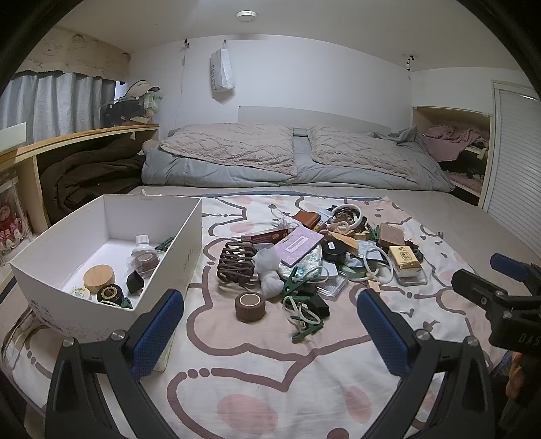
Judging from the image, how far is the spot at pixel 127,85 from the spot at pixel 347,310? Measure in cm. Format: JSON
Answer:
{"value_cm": 175.6}
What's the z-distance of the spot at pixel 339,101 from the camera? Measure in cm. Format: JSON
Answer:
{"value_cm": 117.8}
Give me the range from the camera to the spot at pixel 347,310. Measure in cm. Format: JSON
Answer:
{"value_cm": 28.3}
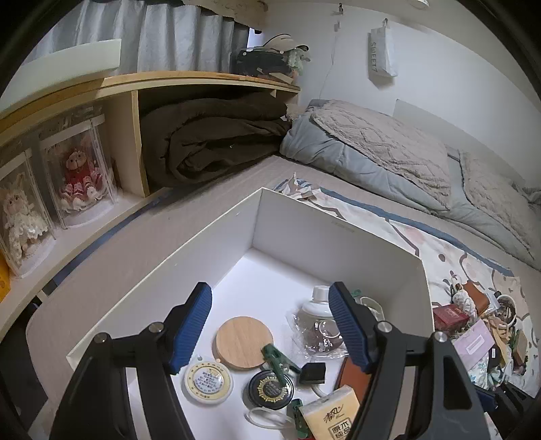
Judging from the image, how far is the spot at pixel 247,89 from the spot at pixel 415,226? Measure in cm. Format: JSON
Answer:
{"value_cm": 72.9}
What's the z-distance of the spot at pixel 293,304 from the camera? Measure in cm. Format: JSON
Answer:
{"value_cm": 28.3}
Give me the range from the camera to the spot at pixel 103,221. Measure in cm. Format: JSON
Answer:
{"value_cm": 33.6}
